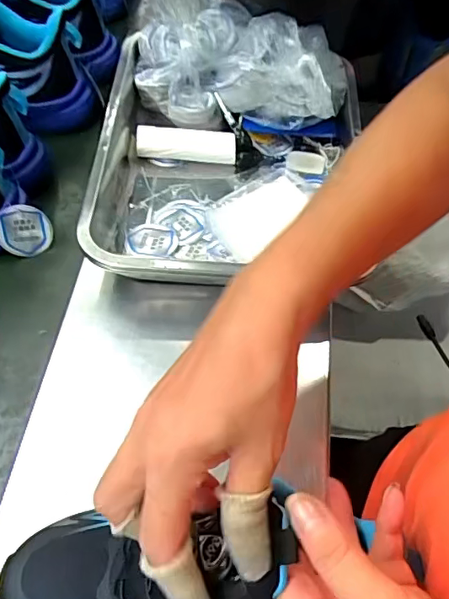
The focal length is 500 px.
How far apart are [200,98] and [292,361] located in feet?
1.48

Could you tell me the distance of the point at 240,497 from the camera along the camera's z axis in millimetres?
215

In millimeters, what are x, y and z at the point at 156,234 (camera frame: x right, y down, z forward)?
(-63, -60, 512)

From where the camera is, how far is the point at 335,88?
57.7cm

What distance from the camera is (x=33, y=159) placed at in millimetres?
571

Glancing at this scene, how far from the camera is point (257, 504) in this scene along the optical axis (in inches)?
8.48

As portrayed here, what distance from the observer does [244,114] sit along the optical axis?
586mm

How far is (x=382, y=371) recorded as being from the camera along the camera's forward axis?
1.04m

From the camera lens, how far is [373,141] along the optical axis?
275 millimetres

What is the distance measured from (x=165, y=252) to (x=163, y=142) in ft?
0.47

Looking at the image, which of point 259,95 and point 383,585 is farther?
point 259,95

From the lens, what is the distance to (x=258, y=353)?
0.687ft

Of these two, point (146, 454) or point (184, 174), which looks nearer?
point (146, 454)

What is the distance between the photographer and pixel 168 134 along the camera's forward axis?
1.890ft

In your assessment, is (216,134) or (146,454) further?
(216,134)

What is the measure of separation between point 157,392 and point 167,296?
27.9 centimetres

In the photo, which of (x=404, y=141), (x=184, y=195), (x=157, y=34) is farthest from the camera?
(x=157, y=34)

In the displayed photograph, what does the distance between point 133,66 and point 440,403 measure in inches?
32.79

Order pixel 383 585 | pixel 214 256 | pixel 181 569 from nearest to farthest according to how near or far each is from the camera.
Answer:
pixel 383 585
pixel 181 569
pixel 214 256

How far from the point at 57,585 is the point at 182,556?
0.380 feet

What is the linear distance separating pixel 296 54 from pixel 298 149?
3.77 inches

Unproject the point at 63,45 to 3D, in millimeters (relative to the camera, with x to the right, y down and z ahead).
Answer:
(-181, -289, 649)

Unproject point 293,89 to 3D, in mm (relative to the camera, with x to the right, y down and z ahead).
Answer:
(78, -222, 562)
